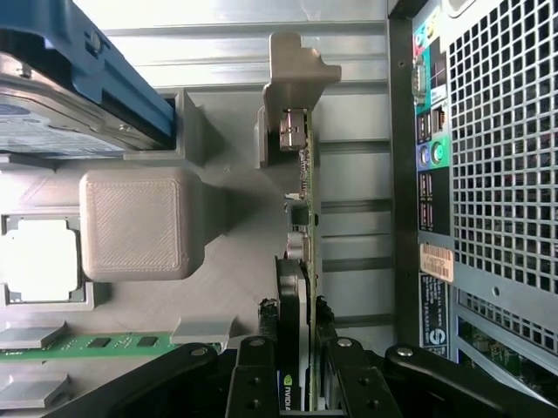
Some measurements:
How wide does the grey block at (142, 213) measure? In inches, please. about 1.2 inches
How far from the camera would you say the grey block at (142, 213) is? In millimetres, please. about 85 millimetres
